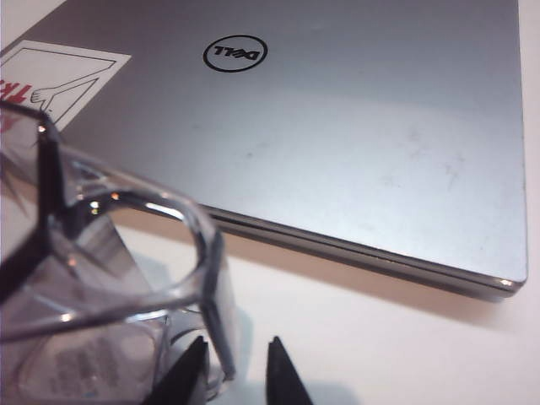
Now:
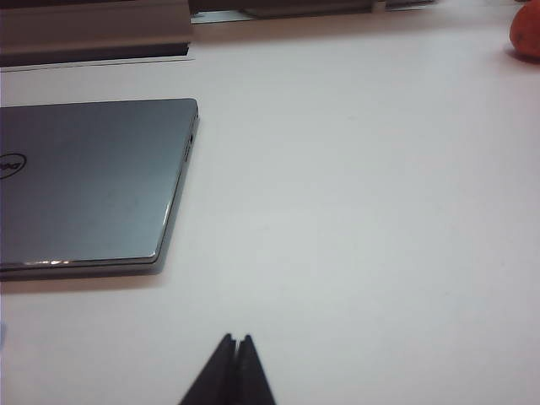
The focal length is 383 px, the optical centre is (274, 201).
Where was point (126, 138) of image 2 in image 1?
[412, 39]
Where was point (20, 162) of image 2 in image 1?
[259, 51]
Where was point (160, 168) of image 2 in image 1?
[487, 102]
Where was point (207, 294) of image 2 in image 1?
out of view
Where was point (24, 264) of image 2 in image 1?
[285, 229]
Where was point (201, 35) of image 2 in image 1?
out of view
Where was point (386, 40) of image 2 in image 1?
out of view
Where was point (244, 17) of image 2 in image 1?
out of view
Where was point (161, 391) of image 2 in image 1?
out of view
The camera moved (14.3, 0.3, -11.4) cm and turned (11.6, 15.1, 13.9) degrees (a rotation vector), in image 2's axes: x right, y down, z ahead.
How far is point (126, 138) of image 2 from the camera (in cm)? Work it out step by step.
Match in image 1: (412, 39)
Lens distortion: small
With the camera's turn undone = (412, 39) rotated by (-11.6, -15.1, -13.9) degrees = (272, 115)
Parallax in x = 272 − 126 = 146 px
Pixels from centre = 272 − 274 = -2 px
Depth = (focal length × move right − pixels from centre × move ahead) / parallax = (383 × 14.3 − (-2) × (-11.4)) / 146 = (5476.9 − 22.8) / 146 = 5454.1 / 146 = 37.4 cm
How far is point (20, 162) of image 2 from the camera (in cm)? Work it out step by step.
Match in image 1: (259, 51)
Lens distortion: small
With the camera's turn undone = (259, 51) rotated by (-11.6, -15.1, -13.9) degrees = (132, 149)
Parallax in x = 132 − 20 = 112 px
Pixels from centre = 132 − 274 = -142 px
Depth = (focal length × move right − pixels from centre × move ahead) / parallax = (383 × 14.3 − (-142) × (-11.4)) / 112 = (5476.9 − 1618.8) / 112 = 3858.1 / 112 = 34.4 cm
